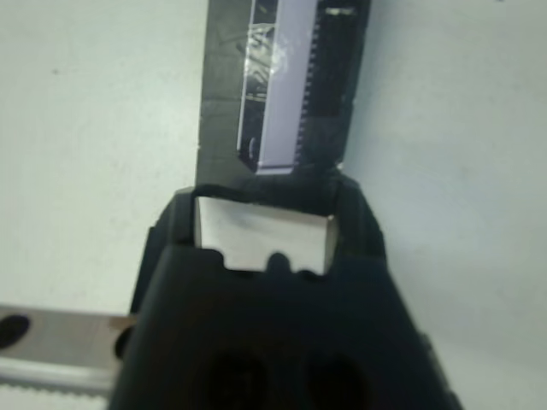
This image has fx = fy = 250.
Prompt: How much more depth does the point at (x=146, y=207) have than the point at (x=434, y=73) (centimeters)?
Response: 3.9

Prompt: How far does the camera sit from the point at (x=526, y=41) (centimeters)?
Response: 10.6

Prompt: I'd like the distance from the camera to the point at (x=26, y=67). [centimeters]
Response: 17.5

